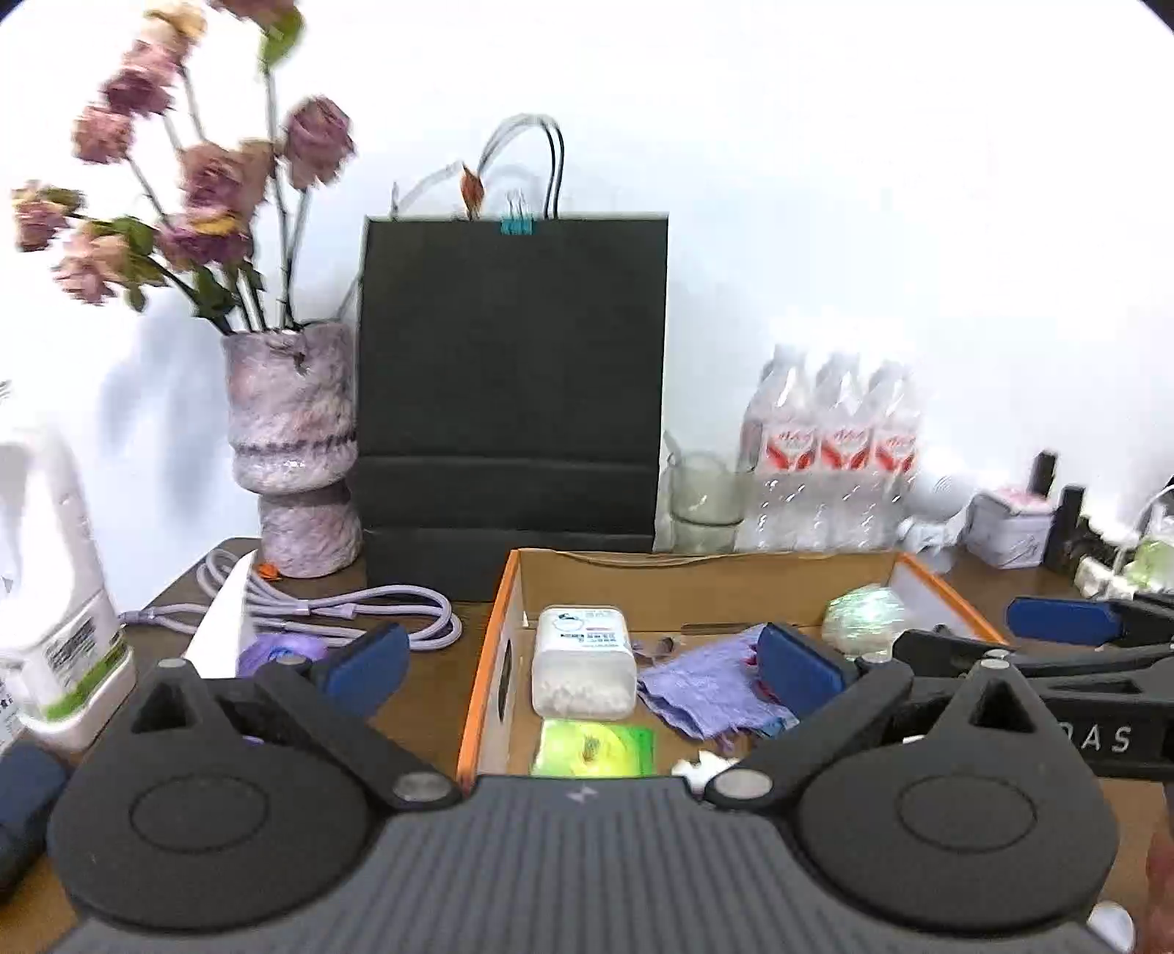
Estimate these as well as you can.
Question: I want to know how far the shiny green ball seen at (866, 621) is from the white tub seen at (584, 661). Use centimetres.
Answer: 20.8 cm

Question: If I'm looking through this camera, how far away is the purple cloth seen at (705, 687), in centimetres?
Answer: 33.9 cm

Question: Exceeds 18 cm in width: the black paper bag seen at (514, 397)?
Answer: Yep

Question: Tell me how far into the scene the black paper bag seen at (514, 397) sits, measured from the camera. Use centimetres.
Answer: 42.5 cm

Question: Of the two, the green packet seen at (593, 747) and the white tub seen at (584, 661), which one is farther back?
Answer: The white tub

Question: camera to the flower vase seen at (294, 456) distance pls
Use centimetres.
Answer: 43.1 cm

